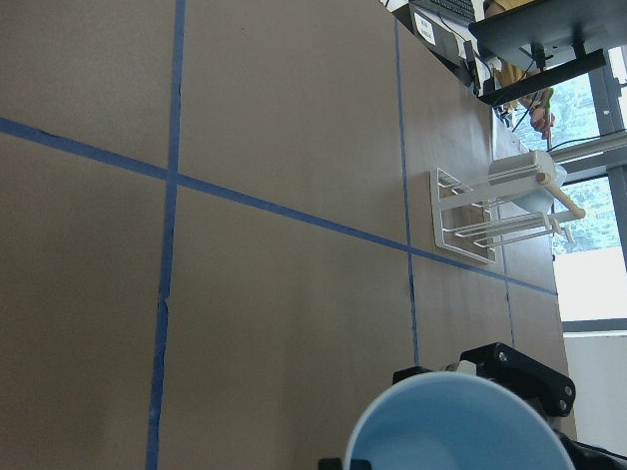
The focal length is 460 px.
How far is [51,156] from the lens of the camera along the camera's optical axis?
317mm

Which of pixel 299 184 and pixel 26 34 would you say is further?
pixel 299 184

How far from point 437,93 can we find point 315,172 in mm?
437

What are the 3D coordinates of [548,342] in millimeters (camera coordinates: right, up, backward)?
(568, -261, -1121)

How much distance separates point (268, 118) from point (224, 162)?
0.087 m

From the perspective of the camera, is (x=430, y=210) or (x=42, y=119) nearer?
(x=42, y=119)

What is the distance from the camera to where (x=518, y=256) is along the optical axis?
1.061 metres

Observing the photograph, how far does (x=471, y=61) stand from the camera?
1.188 metres

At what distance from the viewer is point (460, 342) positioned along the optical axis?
752 mm

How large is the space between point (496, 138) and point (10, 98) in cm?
101.8

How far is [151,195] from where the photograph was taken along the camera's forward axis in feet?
1.214

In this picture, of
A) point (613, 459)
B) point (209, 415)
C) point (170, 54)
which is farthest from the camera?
point (170, 54)

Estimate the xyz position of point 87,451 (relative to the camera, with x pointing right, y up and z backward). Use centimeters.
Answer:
(-14.8, -14.1, -30.1)

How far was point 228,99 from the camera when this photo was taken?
45.3cm

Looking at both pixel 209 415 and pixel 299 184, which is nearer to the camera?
pixel 209 415

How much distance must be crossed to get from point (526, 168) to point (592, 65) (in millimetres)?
536

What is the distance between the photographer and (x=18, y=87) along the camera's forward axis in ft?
1.012

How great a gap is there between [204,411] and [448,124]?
0.705 m

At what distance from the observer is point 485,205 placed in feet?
3.094

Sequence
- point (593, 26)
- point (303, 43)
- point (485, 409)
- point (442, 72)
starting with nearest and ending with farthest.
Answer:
point (485, 409) → point (303, 43) → point (442, 72) → point (593, 26)

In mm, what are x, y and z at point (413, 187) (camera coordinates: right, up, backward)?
(156, 74, -722)

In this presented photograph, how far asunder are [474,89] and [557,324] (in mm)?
655

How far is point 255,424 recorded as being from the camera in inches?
16.08
